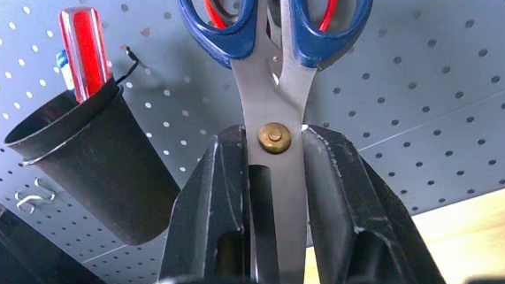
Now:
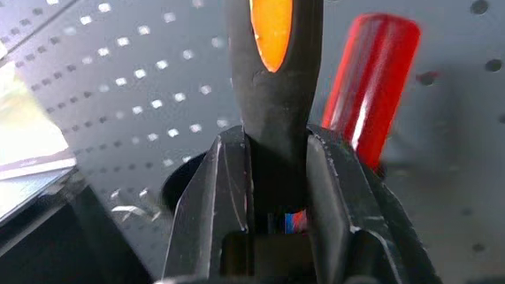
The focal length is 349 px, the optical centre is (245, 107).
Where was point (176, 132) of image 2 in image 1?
hidden
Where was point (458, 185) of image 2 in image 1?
[218, 93]
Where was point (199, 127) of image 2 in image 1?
hidden
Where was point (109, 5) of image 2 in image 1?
out of view
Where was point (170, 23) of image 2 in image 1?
[10, 48]
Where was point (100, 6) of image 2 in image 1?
out of view
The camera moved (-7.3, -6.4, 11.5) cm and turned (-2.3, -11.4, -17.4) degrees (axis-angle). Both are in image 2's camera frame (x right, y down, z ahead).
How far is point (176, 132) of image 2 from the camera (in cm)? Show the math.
In image 1: hidden, so can't triangulate
Estimated depth ≈ 27.8 cm
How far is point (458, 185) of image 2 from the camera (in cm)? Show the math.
In image 1: (218, 93)
Lens distortion: small
Corrected for the turn = (218, 93) rotated by (2.3, 11.4, 17.4) degrees = (294, 82)
Disparity in x = 294 − 458 = -164 px
Pixels from centre = 294 − 245 = 49 px
Depth = (focal length × move right − pixels from centre × move ahead) ÷ disparity = (349 × (-7.3) − 49 × 11.5) ÷ (-164) = (-2547.7 − 563.5) ÷ (-164) = -3111.2 ÷ (-164) = 19.0 cm
